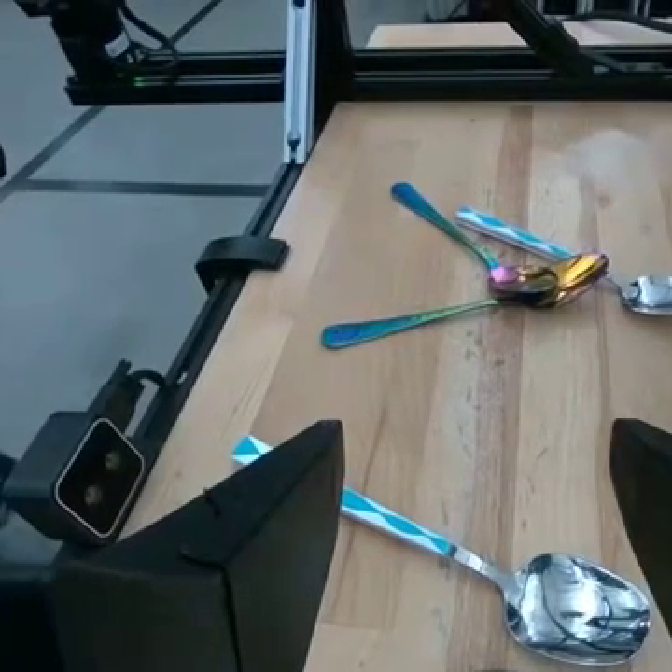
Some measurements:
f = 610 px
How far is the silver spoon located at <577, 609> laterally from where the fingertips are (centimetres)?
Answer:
right 4.9 cm
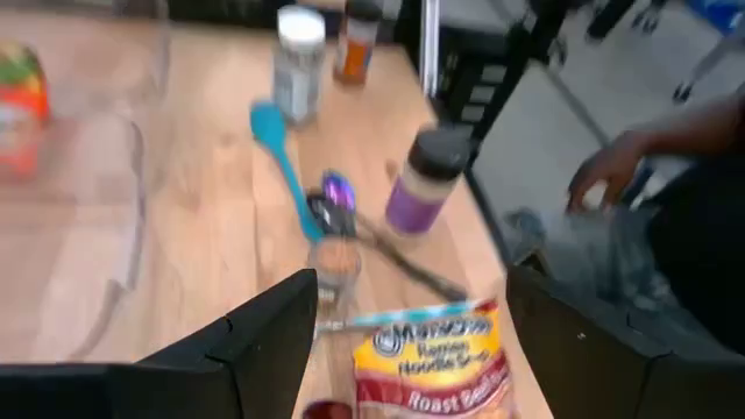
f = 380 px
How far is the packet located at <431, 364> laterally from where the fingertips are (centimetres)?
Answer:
right 2.6 cm
